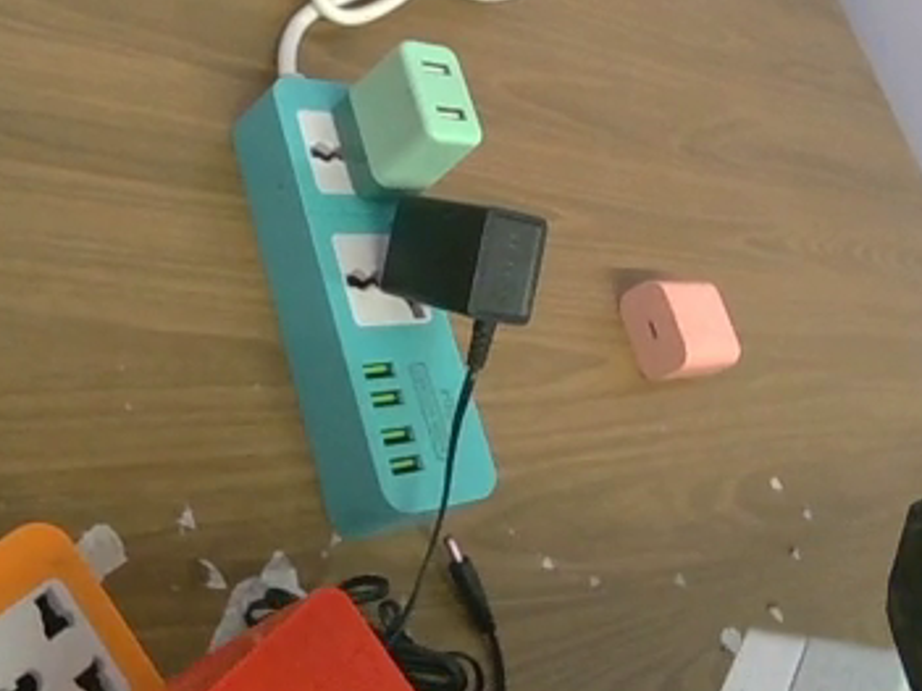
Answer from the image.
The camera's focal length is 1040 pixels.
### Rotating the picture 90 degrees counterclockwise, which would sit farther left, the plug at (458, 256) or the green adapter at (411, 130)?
the green adapter

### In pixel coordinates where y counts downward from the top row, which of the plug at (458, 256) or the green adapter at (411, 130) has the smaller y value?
the green adapter

